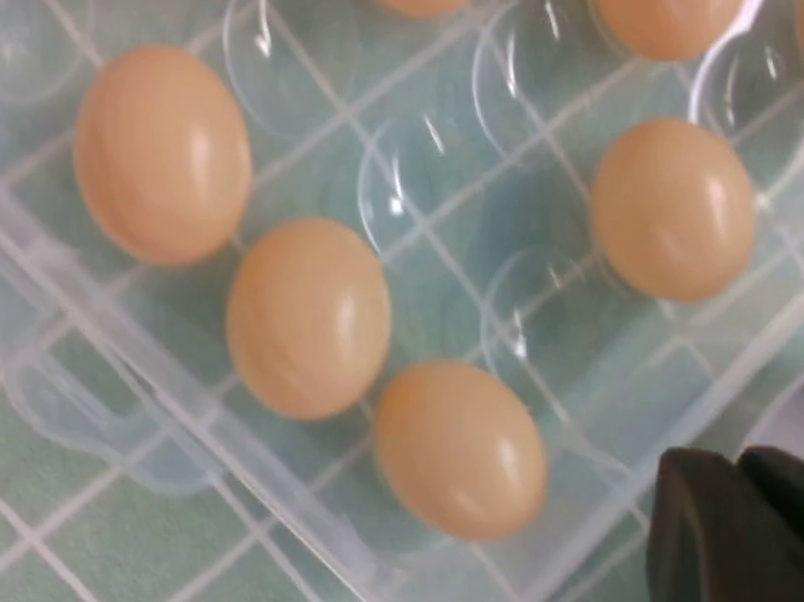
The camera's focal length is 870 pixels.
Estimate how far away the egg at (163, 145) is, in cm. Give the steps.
True size ~ 5.4 cm
Opposite edges: (163, 46), (163, 263)
Apparent size = 263 - 46 = 217 px
Distance from the camera = focal length * true size / apparent size = 870 * 5.4 / 217 = 21.6 cm
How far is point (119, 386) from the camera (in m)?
0.247
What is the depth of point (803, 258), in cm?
28.4
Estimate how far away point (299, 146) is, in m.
0.253
